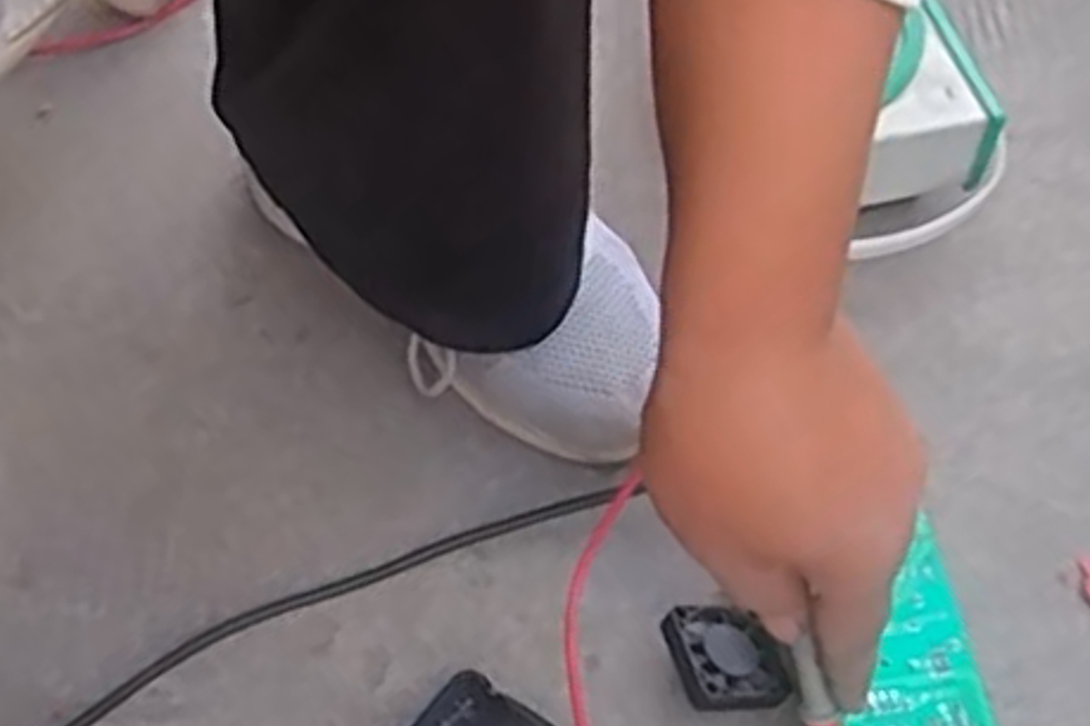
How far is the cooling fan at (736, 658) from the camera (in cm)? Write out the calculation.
Edge pixels: (669, 657), (787, 657)
Real size ≈ 4.3 cm
Apparent size = 787 − 669 = 118 px
Focal length ≈ 1320 px
Distance = focal length × real size / apparent size = 1320 × 4.3 / 118 = 48.1 cm
